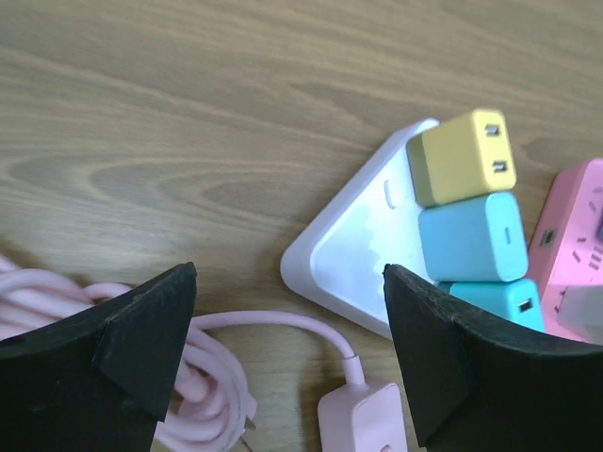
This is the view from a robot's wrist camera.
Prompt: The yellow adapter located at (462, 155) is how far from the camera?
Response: 17.9 centimetres.

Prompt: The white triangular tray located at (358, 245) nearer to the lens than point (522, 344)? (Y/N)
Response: N.

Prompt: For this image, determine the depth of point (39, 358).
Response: 6.5 centimetres.

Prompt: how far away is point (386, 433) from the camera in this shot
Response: 19.6 centimetres.

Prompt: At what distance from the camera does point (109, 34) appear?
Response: 19.8 centimetres.

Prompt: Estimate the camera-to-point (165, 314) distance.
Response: 12.1 centimetres.

